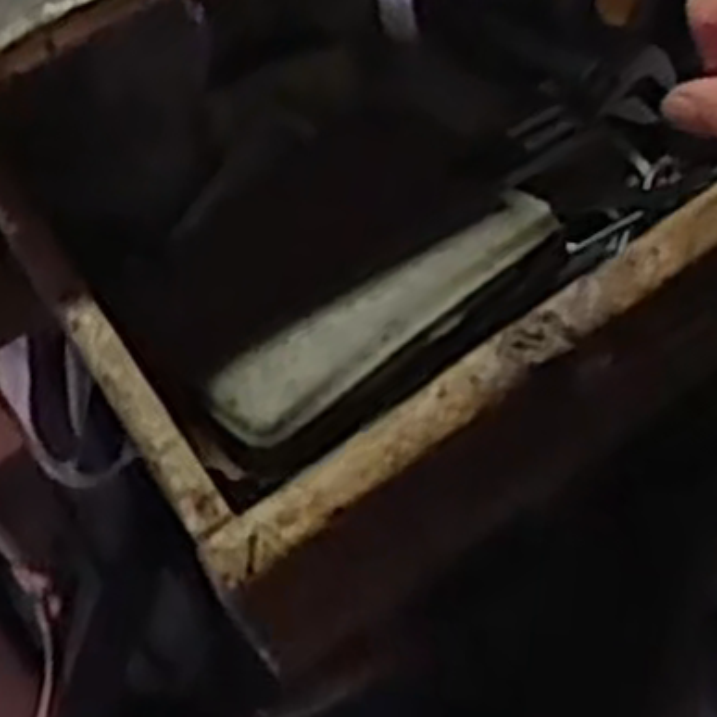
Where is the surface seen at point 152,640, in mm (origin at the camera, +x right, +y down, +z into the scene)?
(-130, 176, 973)

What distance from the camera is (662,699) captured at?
1122 millimetres

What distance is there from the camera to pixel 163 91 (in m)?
0.636

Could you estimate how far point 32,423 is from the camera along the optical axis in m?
0.853

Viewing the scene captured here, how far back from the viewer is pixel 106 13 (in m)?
0.472

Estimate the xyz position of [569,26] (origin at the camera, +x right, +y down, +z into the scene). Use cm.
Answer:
(9.4, -14.7, 64.6)

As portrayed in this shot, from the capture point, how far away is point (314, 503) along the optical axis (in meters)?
0.474

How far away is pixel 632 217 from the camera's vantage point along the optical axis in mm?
603

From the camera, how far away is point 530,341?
491mm

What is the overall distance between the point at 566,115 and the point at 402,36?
80 millimetres

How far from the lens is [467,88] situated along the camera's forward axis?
25.36 inches

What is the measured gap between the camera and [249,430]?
538 millimetres

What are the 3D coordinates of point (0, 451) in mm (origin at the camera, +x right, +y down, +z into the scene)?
(-203, 51, 861)
